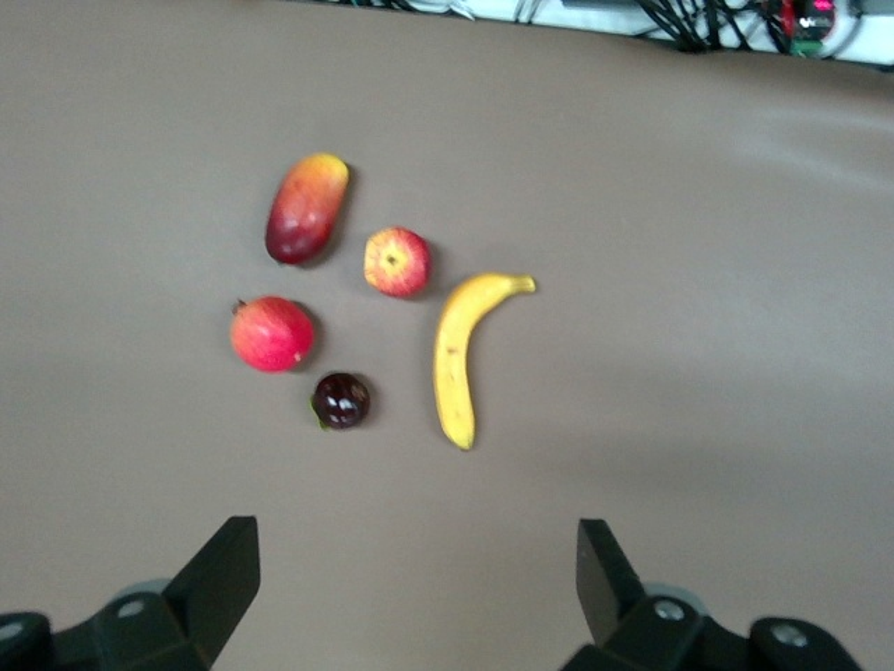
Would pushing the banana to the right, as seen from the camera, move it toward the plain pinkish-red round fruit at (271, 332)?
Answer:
no
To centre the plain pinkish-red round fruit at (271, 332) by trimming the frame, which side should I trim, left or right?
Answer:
right
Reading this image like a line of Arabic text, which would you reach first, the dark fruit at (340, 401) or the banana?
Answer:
the banana
